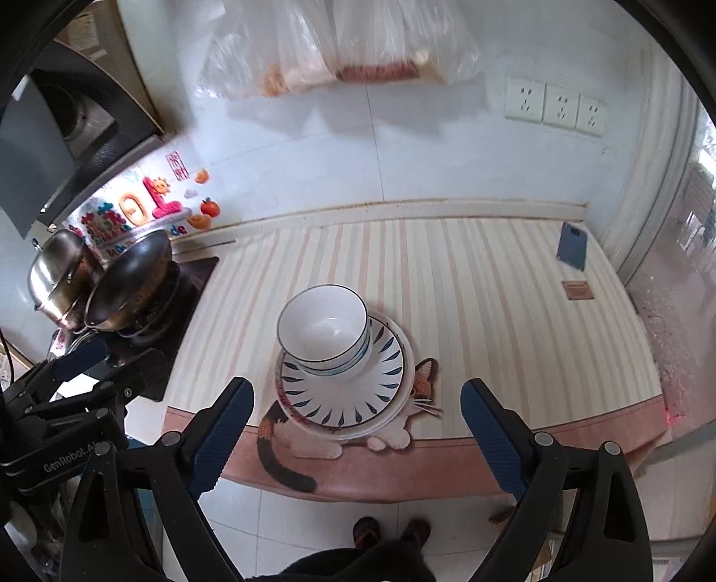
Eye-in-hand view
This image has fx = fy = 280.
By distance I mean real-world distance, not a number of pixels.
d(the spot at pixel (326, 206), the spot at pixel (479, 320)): 43.2 cm
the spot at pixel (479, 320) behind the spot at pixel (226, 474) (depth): 9.8 cm
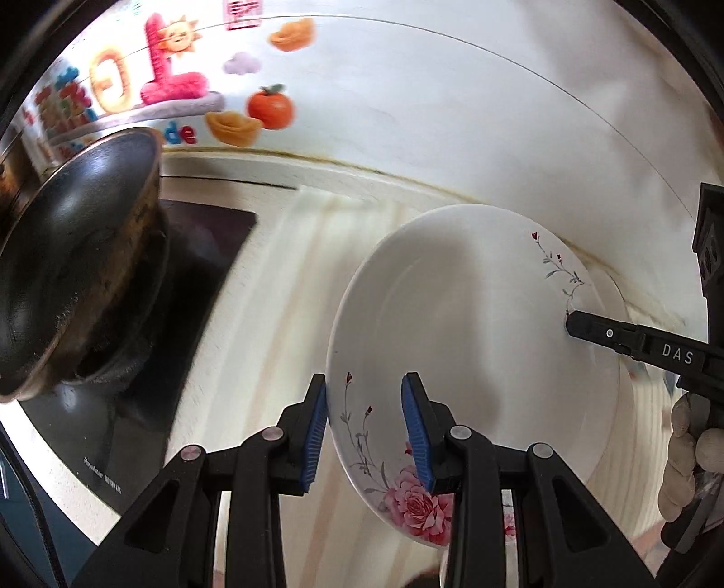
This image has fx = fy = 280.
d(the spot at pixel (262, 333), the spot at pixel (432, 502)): 22.8 cm
